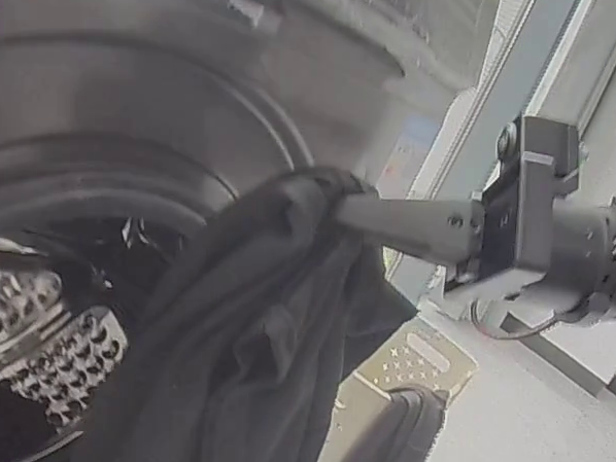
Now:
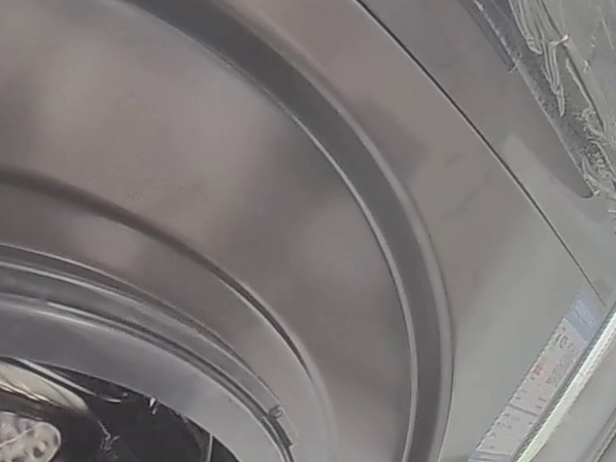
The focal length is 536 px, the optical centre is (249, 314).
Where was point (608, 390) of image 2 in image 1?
hidden
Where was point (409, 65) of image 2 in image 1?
[252, 36]
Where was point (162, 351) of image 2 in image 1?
[153, 201]
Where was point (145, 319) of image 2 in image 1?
[143, 187]
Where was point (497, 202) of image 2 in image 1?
[324, 83]
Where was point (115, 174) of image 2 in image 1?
[118, 124]
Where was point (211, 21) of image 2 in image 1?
[151, 49]
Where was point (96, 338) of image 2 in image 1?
[123, 201]
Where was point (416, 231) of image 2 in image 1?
[275, 111]
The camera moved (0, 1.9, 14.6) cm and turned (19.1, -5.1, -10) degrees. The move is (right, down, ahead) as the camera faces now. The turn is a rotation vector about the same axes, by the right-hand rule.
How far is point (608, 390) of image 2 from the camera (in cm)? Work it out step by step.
Match in image 1: hidden, so can't triangulate
Depth by eye ≈ 178.6 cm
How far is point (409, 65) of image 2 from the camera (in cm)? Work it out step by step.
Match in image 1: (252, 36)
Lens distortion: too large to triangulate
Depth by eye ≈ 12.7 cm
